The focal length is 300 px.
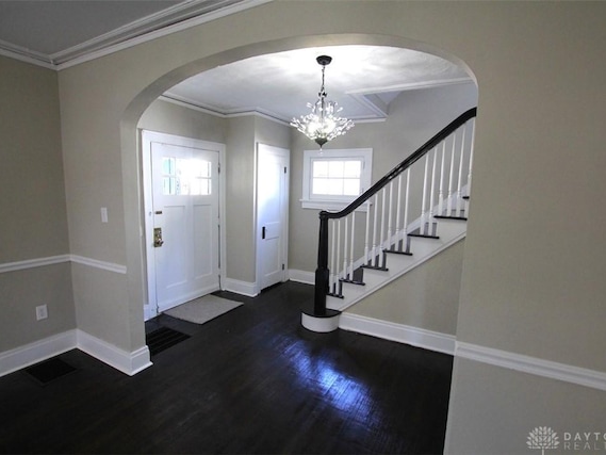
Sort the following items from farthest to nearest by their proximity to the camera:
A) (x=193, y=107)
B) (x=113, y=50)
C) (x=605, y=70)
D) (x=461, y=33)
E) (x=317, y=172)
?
(x=317, y=172) → (x=193, y=107) → (x=113, y=50) → (x=461, y=33) → (x=605, y=70)

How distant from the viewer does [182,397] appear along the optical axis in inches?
86.6

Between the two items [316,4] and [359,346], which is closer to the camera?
[316,4]

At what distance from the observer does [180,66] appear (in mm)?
1937

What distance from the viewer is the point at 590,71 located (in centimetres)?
107

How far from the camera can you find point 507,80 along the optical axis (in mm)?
1188

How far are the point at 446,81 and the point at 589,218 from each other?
2304mm

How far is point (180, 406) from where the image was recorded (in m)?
2.11

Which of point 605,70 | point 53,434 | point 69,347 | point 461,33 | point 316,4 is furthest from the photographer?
point 69,347

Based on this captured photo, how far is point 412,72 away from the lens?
275cm

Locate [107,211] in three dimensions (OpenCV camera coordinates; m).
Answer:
(-1.60, -0.13, 2.47)

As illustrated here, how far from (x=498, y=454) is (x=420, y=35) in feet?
6.14

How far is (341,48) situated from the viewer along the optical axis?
2297 millimetres

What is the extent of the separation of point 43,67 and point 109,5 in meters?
1.30

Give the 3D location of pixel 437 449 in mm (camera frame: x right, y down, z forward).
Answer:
(810, 1338, 1809)

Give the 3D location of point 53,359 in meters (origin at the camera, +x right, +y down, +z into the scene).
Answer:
(-2.19, 1.16, 2.65)

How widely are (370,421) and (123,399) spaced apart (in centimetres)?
176

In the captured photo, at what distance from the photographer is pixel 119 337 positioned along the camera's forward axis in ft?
8.34

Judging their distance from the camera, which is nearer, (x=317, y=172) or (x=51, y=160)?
(x=51, y=160)

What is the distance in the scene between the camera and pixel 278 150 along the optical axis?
456 cm

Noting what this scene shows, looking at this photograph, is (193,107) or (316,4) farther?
(193,107)

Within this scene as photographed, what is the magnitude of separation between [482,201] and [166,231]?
3371 millimetres

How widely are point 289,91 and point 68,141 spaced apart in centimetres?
215
